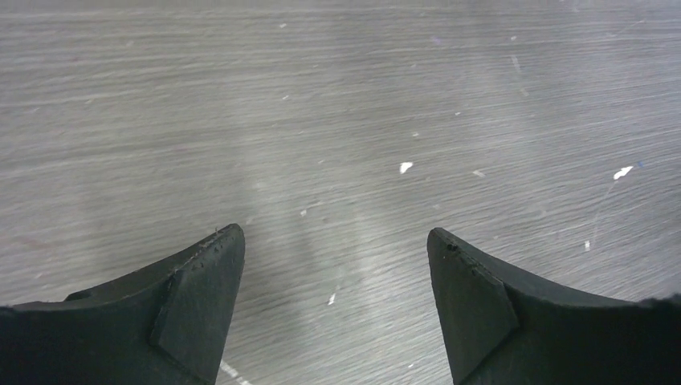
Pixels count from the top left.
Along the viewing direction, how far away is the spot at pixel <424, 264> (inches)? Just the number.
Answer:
9.6
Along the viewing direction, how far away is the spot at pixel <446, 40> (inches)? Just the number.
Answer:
11.1
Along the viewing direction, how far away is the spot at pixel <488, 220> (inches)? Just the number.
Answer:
10.6
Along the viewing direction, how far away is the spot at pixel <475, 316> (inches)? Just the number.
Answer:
3.8
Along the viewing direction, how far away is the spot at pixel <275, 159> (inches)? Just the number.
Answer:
8.8
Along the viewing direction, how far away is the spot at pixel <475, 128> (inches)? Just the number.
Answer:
11.0
